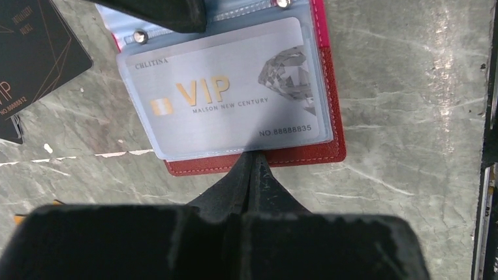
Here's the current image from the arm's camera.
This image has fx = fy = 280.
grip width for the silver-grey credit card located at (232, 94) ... 5.6 cm.
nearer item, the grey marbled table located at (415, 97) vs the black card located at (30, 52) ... The grey marbled table.
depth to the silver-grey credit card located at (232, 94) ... 12.8 cm.
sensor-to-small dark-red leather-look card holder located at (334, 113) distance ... 13.1 cm.
